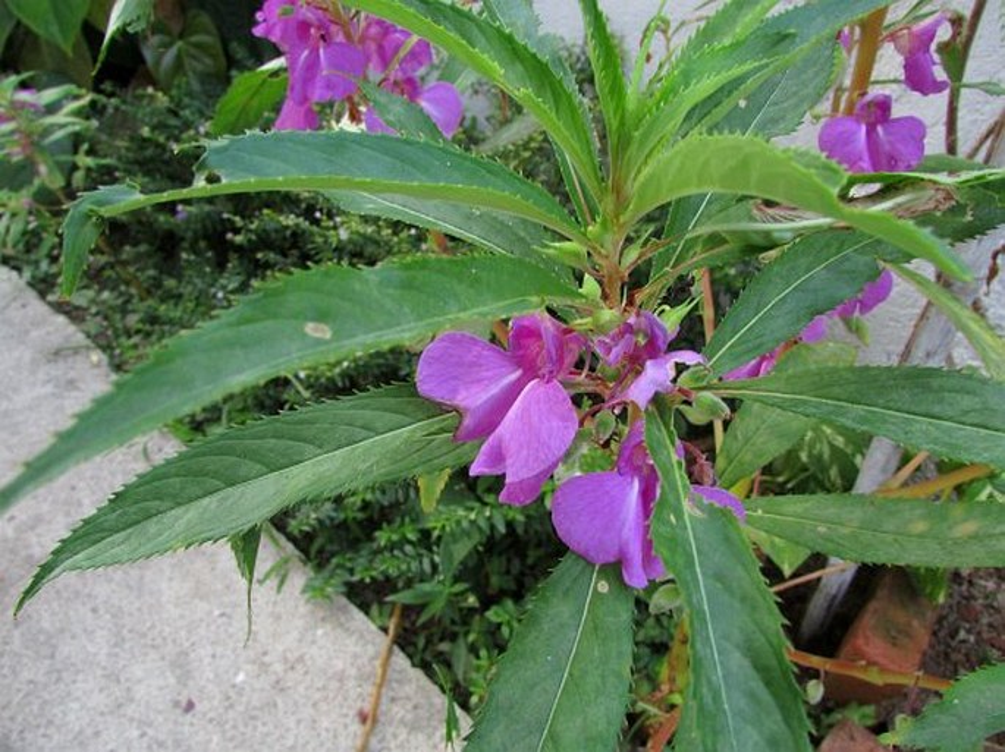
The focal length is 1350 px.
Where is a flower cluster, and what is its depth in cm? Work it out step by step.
Location: (552, 425)
Edge pixels: (455, 332), (660, 575)
Size in pixels = sqrt((660 - 455)^2 + (575 - 332)^2) = 318 px
Real size: about 7.0 cm
Distance = focal length * real size / size in pixels = 1350 * 7.0 / 318 = 29.7 cm
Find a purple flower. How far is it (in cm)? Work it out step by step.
Location: (622, 512)
Edge pixels: (558, 532), (728, 491)
Size in pixels = sqrt((728 - 558)^2 + (532 - 491)^2) = 175 px
Real size: about 4.0 cm
Distance = focal length * real size / size in pixels = 1350 * 4.0 / 175 = 30.9 cm
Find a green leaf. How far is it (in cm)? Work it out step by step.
Location: (326, 175)
Edge pixels: (71, 210), (546, 192)
Size in pixels = sqrt((546 - 71)^2 + (210 - 192)^2) = 475 px
Real size: about 9.5 cm
Distance = focal length * real size / size in pixels = 1350 * 9.5 / 475 = 27.0 cm
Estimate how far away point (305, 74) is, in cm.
39.9
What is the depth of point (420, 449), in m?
0.342
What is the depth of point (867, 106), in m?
0.390
